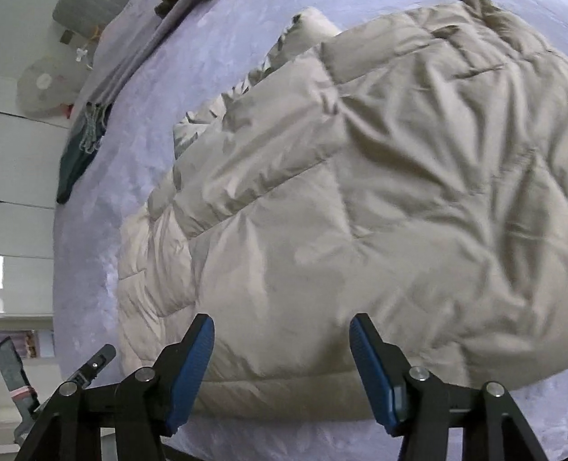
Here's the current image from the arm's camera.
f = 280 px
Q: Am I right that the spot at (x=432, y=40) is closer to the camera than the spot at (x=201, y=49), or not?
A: yes
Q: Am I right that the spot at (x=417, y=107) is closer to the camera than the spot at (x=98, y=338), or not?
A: yes
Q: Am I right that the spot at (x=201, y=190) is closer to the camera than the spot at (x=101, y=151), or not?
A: yes
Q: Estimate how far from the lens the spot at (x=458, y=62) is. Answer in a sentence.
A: I'd estimate 14.2 centimetres.
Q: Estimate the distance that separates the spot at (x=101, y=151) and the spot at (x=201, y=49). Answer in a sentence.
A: It's about 44.9 centimetres.
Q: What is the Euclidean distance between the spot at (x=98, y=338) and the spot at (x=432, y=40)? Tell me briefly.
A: Roughly 74.5 centimetres in a straight line.
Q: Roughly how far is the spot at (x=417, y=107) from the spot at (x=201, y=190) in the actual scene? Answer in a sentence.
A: I'd say 20.1 centimetres.
